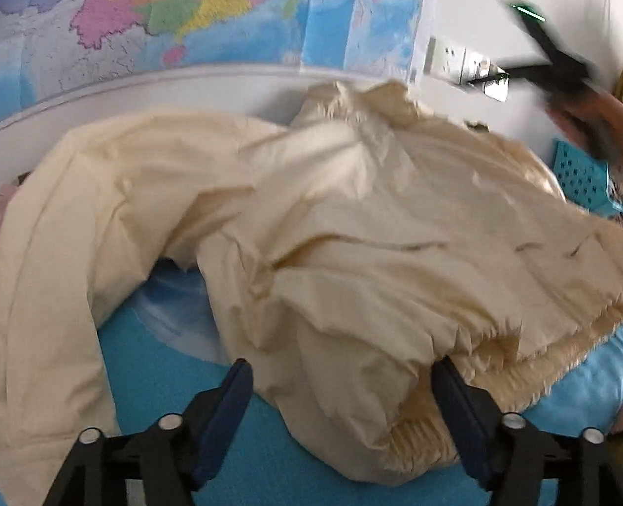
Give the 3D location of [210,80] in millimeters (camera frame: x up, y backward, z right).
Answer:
(265, -392, -158)

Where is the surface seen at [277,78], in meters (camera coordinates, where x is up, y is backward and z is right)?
(0.281, -0.427, -0.059)

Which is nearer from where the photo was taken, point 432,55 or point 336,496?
point 336,496

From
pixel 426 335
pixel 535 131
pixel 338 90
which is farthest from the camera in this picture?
pixel 535 131

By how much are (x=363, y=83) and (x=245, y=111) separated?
208mm

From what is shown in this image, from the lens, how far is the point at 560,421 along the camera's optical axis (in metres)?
0.122

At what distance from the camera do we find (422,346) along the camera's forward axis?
0.310 feet

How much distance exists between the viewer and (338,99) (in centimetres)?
38.7

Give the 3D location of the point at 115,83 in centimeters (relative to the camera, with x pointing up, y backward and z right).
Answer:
(25.5, -32.4, -29.1)

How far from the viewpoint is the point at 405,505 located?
9.5 centimetres

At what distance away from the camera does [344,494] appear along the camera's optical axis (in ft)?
0.329

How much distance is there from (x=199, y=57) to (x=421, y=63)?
1.295 feet

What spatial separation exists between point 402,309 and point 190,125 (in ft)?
0.729

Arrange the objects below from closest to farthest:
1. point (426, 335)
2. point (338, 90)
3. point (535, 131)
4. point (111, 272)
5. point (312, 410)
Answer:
1. point (426, 335)
2. point (312, 410)
3. point (111, 272)
4. point (338, 90)
5. point (535, 131)

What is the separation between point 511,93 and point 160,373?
85.5 centimetres

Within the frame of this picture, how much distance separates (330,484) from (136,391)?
0.359 ft

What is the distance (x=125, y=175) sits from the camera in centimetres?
19.1

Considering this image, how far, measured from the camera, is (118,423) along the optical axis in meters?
0.113

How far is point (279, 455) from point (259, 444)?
0.011 meters

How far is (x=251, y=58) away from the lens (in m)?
0.391

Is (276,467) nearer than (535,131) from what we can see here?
Yes

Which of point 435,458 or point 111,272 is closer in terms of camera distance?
point 435,458

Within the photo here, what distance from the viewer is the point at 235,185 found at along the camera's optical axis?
0.210 meters
